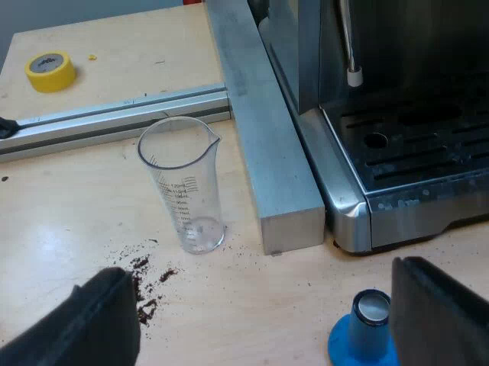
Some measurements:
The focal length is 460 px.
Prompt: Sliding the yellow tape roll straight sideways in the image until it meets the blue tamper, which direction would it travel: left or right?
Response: right

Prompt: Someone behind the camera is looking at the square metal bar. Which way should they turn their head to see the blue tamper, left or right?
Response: right

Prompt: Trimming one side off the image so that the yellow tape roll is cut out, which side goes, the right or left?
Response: left

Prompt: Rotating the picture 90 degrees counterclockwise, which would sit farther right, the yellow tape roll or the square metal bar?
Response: the square metal bar

